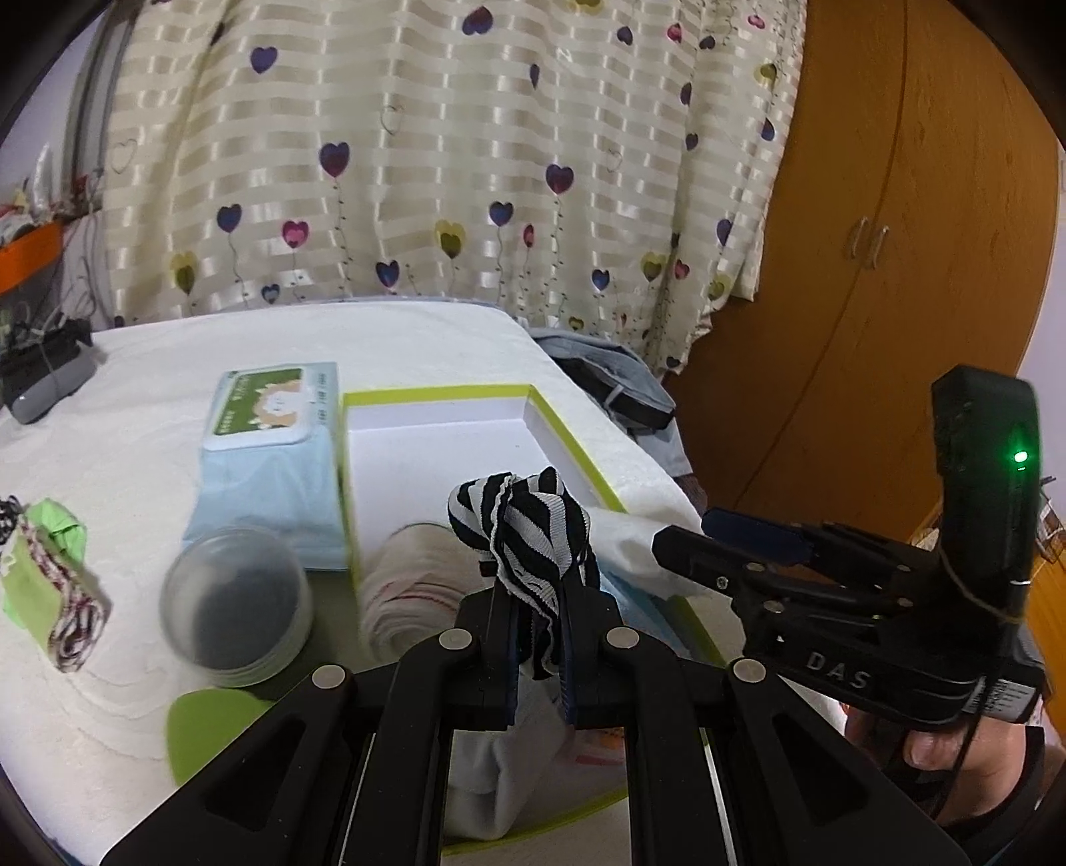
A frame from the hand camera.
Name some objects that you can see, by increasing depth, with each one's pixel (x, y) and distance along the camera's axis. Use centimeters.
1. clear plastic cup: [236, 605]; 12.1 cm
2. rolled beige sock: [412, 591]; 13.7 cm
3. blue wet wipes pack: [268, 458]; 17.0 cm
4. white box with green rim: [404, 451]; 28.6 cm
5. gray fabric bag: [611, 374]; 77.0 cm

